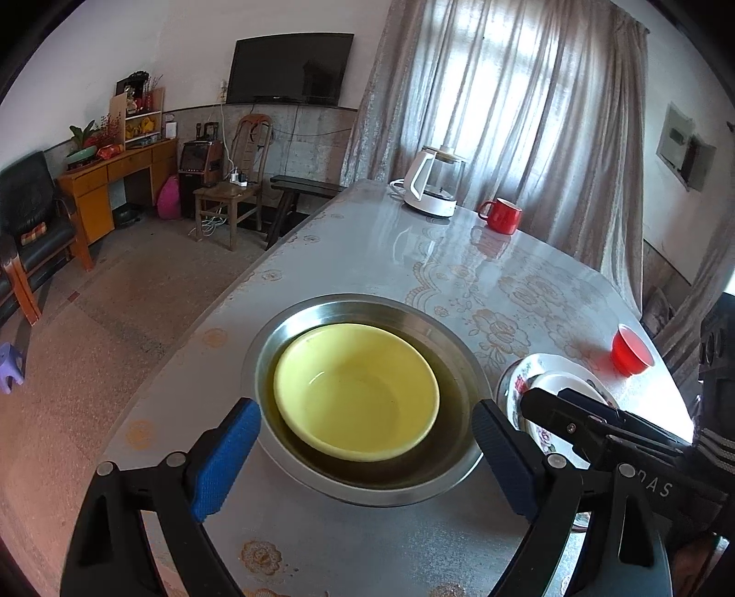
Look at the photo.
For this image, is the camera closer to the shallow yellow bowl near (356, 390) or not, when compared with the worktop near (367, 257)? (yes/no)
Yes.
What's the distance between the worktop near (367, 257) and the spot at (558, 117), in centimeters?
185.2 centimeters.
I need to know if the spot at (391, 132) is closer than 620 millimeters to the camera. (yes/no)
No.
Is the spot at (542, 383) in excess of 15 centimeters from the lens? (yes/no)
Yes.
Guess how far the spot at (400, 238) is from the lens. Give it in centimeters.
49.7 centimeters.
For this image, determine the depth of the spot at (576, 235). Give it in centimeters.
140.4 centimeters.
